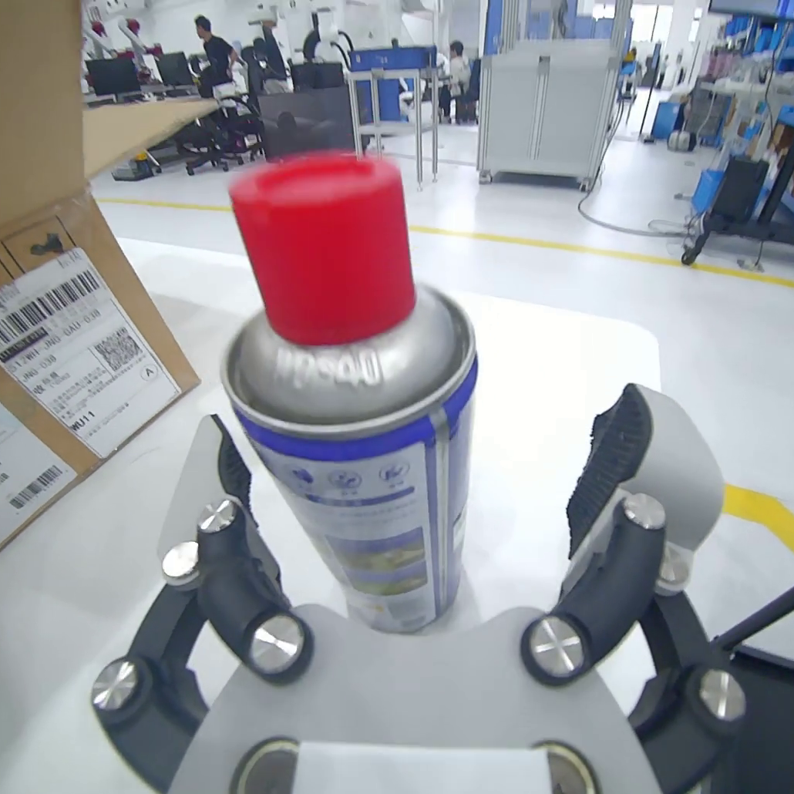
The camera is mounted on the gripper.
Any idea how wide the red cap seen at x=323, y=221 is (millimetres)?
30
Can you tell me whether the red cap seen at x=323, y=221 or the box seen at x=65, y=357 is closer to the camera?
red cap
